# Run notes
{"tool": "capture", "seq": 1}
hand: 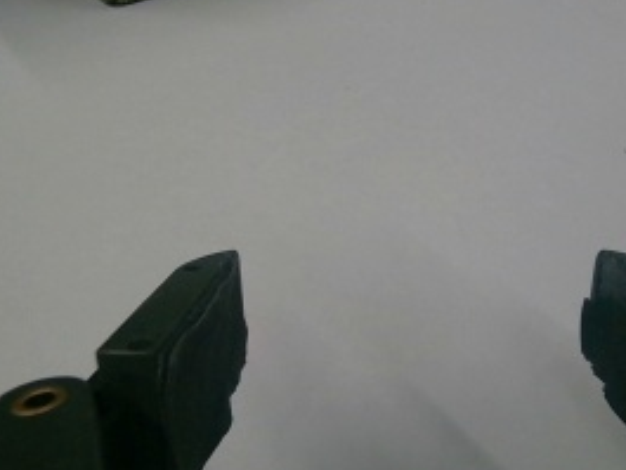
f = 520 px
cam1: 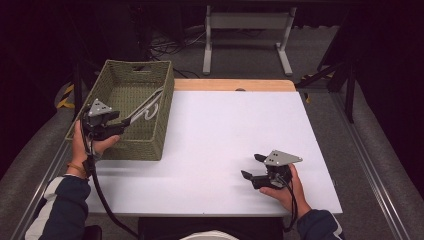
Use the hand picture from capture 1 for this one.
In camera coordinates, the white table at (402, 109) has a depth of 22.1 centimetres.
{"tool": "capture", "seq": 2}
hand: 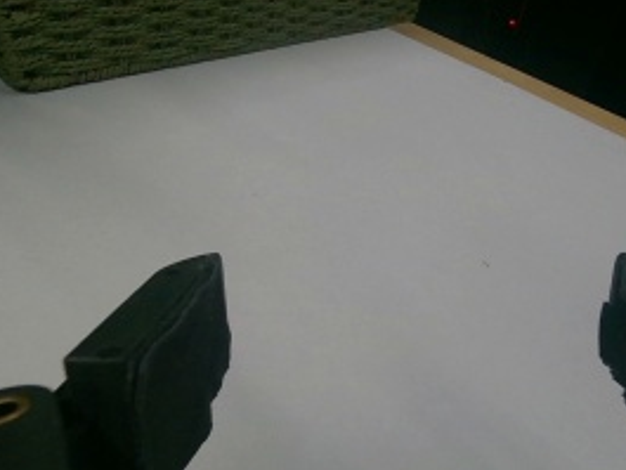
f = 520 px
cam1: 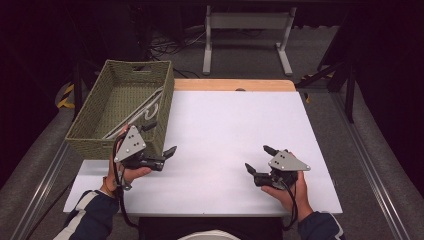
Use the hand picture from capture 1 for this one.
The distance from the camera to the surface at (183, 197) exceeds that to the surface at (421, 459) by 7.1 centimetres.
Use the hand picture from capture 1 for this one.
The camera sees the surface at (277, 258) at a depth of 17.0 centimetres.
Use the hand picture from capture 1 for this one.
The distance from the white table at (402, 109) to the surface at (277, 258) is 9.5 centimetres.
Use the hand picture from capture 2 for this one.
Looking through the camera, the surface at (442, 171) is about 31.1 centimetres away.
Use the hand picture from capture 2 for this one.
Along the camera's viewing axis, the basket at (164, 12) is 34.9 centimetres out.
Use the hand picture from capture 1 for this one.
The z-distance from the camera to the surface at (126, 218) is 18.8 centimetres.
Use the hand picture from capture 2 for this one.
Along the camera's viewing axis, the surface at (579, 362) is 20.5 centimetres out.
